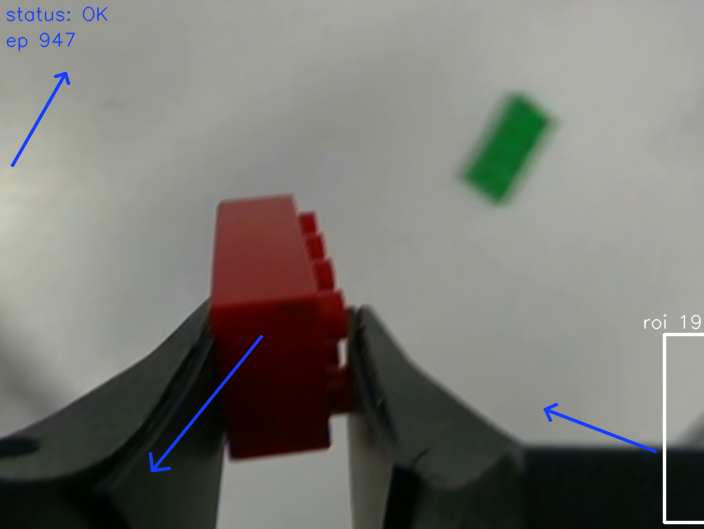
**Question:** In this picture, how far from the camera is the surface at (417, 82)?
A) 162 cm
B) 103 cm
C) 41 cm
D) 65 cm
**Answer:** C

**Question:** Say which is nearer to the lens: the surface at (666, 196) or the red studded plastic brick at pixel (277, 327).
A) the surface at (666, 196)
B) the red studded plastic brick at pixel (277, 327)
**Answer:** B

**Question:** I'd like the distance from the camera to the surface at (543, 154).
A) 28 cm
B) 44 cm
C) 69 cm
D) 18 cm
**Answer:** B

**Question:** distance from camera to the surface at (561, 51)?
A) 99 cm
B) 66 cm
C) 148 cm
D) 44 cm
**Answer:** D

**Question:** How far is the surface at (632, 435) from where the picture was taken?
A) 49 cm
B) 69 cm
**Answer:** A

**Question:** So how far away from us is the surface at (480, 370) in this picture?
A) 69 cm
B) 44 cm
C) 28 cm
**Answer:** B

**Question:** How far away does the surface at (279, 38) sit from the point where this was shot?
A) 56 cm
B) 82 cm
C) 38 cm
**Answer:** C

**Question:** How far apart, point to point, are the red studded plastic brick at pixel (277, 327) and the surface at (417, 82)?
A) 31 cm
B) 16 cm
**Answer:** A

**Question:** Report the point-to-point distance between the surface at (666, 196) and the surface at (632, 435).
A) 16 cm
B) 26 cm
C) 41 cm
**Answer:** A

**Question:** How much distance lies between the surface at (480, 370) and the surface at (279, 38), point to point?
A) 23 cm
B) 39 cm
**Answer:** A

